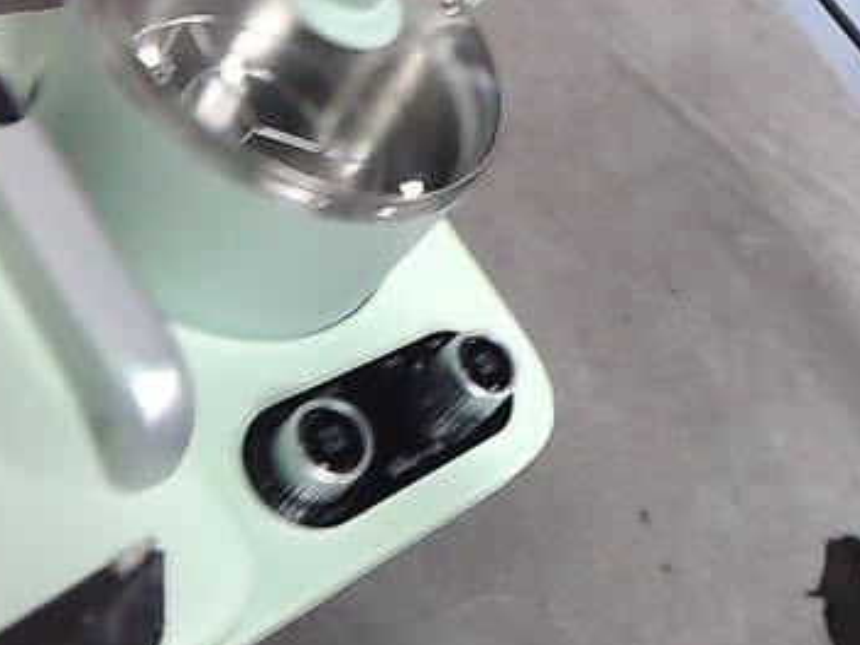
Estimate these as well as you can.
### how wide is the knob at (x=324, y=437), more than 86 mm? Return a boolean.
false

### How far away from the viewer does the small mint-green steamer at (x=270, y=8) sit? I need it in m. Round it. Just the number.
0.39

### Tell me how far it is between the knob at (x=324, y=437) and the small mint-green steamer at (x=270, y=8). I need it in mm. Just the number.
151

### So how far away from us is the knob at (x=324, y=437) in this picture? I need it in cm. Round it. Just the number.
39

